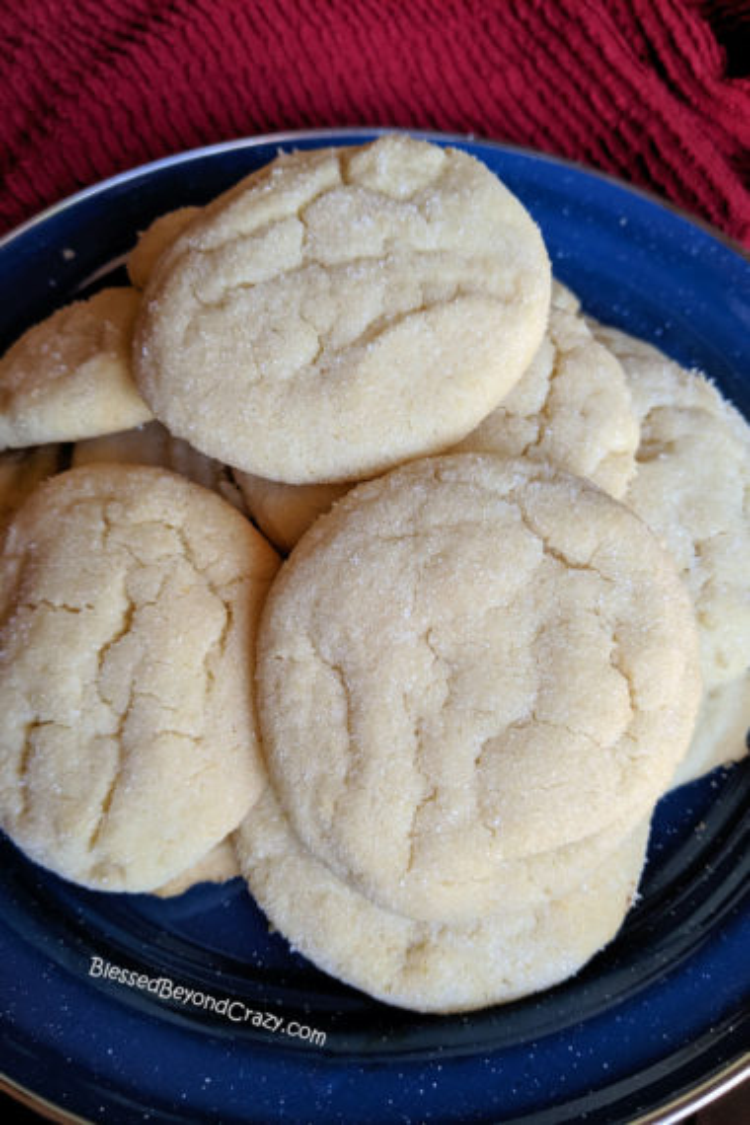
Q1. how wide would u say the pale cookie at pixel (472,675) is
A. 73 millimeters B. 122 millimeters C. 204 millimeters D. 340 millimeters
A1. A.

